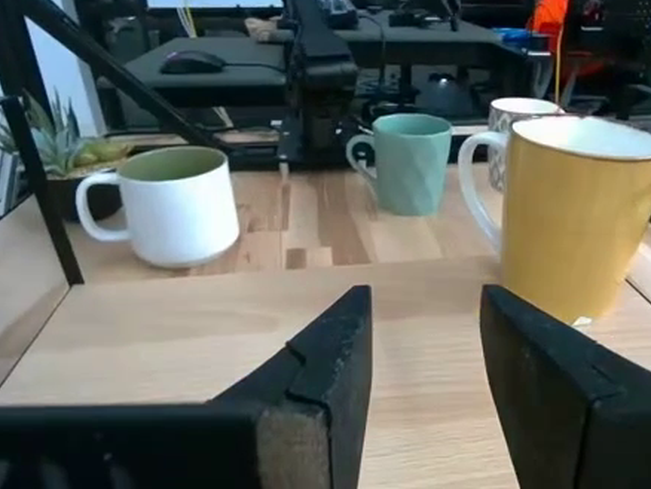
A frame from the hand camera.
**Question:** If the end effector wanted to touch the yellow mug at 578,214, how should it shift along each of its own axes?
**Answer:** right by 9.6 cm; down by 3.5 cm; forward by 15.8 cm

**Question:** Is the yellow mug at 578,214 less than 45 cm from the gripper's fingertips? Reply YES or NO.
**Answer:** YES

